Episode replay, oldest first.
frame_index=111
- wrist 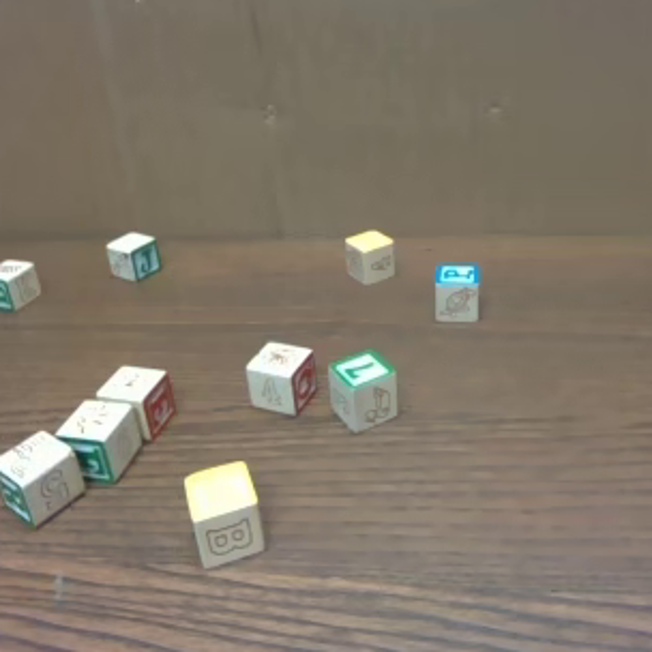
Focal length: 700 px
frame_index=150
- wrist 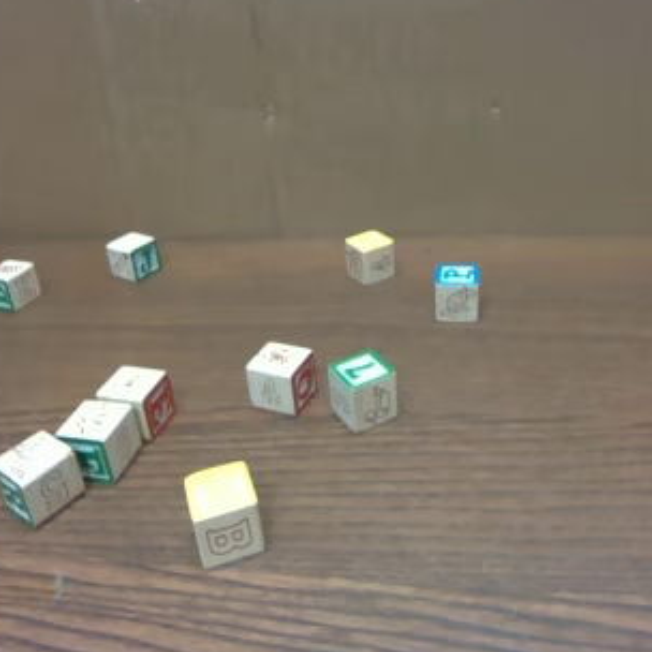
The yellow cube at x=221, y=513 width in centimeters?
2.9 cm

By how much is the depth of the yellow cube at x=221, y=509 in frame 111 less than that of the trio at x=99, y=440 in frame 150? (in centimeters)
5.1 cm

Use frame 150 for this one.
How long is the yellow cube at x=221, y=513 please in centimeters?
4.2 cm

